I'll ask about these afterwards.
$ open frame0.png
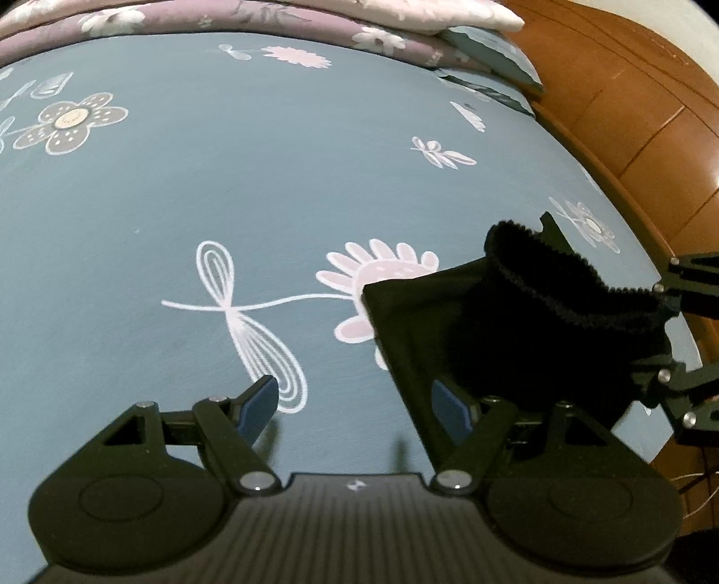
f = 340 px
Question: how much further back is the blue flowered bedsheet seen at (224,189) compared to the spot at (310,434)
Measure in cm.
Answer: 8.9 cm.

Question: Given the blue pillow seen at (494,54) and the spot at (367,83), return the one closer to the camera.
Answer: The spot at (367,83).

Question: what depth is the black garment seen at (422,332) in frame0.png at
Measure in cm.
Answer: 25.2 cm.

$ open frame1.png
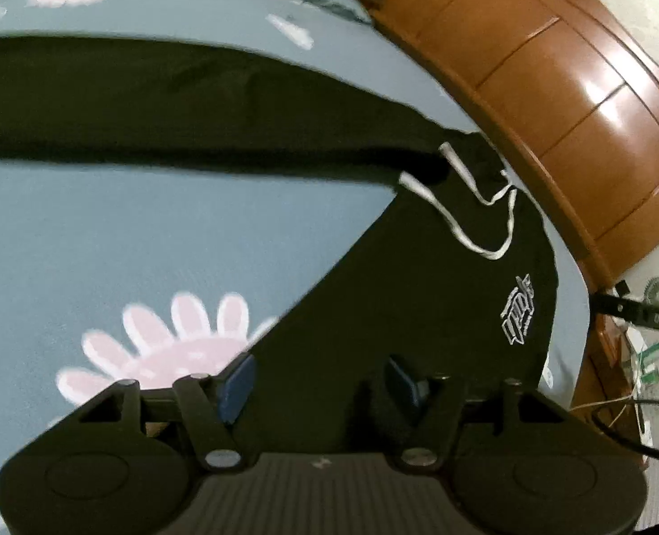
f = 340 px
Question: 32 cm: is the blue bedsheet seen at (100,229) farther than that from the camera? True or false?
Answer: False.

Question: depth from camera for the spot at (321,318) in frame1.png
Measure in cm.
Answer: 19.9 cm.

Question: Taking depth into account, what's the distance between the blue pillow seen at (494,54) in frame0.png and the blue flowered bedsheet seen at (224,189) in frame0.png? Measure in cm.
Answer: 103.8 cm.

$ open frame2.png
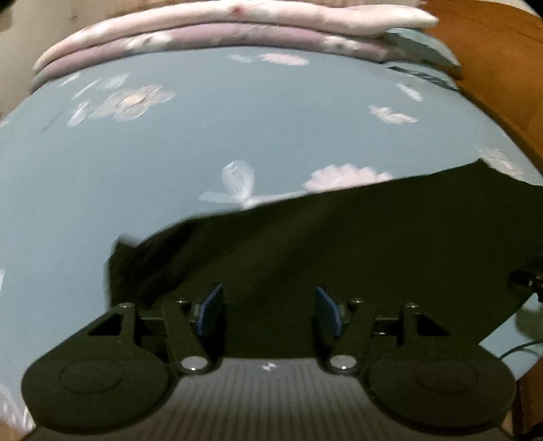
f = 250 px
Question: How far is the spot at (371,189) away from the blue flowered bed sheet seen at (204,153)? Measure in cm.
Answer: 21.1 cm.

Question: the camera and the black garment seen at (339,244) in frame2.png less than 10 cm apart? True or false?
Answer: False.

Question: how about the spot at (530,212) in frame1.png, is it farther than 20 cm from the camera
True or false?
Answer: True.

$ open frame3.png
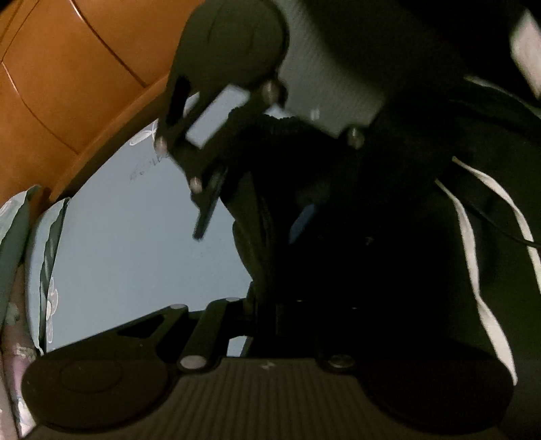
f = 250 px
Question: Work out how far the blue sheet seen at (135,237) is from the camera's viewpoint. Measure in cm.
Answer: 31.6 cm.

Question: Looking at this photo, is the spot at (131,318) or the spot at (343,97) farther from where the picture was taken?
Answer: The spot at (131,318).

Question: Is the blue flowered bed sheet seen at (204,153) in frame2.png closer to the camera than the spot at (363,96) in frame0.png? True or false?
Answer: True.

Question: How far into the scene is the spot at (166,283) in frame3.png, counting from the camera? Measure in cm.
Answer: 25.4 cm.

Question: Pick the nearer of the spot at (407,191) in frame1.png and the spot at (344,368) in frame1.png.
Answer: The spot at (344,368) in frame1.png.

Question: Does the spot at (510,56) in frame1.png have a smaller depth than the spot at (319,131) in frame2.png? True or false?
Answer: False.

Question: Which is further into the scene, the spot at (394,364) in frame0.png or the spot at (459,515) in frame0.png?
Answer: The spot at (394,364) in frame0.png.

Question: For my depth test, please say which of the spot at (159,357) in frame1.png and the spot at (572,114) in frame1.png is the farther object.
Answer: The spot at (572,114) in frame1.png.

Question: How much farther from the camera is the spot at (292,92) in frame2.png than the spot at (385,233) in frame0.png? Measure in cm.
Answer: 14.8 cm.

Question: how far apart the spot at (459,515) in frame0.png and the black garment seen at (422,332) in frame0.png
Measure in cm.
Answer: 20.6 cm.

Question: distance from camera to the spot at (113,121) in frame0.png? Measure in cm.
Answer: 29.1 cm.

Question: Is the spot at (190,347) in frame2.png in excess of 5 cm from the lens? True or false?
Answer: True.

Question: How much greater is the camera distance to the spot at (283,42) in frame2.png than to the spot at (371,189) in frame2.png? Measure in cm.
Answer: 50.5 cm.

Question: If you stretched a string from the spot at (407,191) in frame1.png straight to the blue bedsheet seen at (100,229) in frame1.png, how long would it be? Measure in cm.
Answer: 27.3 cm.

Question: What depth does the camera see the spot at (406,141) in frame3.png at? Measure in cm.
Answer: 7.6 cm.

